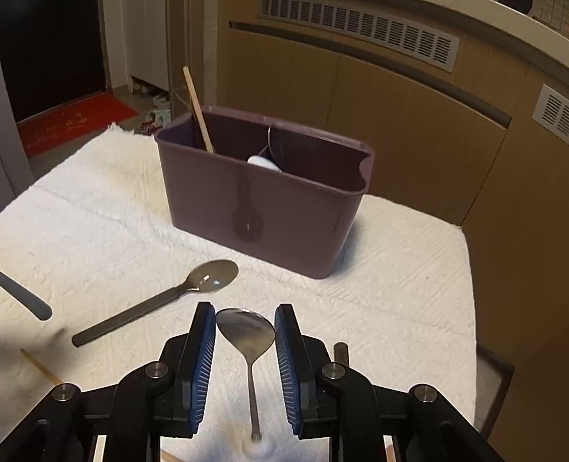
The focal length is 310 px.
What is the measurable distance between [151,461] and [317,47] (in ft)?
2.820

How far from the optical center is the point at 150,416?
0.058 metres

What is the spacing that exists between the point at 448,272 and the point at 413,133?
448 millimetres

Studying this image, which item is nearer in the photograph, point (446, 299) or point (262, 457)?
point (262, 457)

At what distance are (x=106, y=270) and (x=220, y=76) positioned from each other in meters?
0.979

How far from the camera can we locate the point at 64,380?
17.7 centimetres

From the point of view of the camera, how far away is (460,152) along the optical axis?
23.33 inches

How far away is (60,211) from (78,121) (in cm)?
174.7

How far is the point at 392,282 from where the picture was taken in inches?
11.89

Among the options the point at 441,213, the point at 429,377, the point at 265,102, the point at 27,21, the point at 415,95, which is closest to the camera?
the point at 429,377

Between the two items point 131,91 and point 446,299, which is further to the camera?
point 131,91

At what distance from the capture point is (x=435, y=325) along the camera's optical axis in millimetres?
269

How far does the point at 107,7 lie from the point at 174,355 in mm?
2411

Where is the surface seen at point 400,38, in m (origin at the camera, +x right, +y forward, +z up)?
(0.272, 0.555, 0.419)

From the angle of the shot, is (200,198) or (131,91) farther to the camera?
(131,91)

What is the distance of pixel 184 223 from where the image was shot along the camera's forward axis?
308mm

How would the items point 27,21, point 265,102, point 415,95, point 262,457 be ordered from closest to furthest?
1. point 262,457
2. point 415,95
3. point 265,102
4. point 27,21

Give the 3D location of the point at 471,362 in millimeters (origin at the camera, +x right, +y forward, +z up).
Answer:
(185, 241, -124)

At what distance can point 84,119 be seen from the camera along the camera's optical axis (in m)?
1.581

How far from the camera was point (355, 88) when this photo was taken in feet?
2.314

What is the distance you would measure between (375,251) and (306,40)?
662 mm

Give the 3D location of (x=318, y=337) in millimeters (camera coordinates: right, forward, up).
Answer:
(31, 250, -89)

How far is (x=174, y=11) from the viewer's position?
2.692ft
